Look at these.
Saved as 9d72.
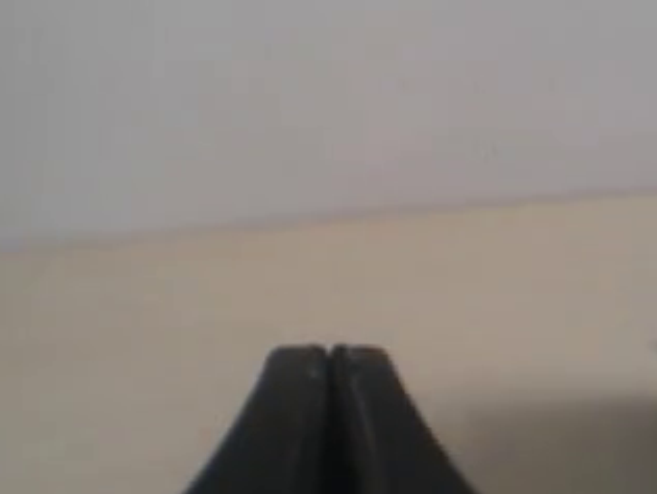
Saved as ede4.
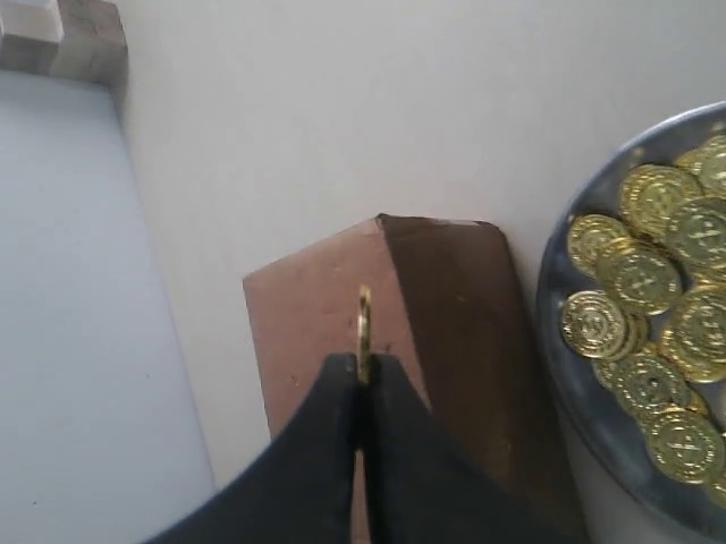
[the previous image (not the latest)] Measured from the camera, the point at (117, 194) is 70.8 cm away.
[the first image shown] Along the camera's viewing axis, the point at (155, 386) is 55.3 cm out.
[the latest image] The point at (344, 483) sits 7.1 cm from the camera.
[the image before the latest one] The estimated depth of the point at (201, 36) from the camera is 66.1 cm.
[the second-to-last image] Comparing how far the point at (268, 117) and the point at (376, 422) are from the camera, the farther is the point at (268, 117).
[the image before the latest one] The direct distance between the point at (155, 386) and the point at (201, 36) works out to 23.7 cm.
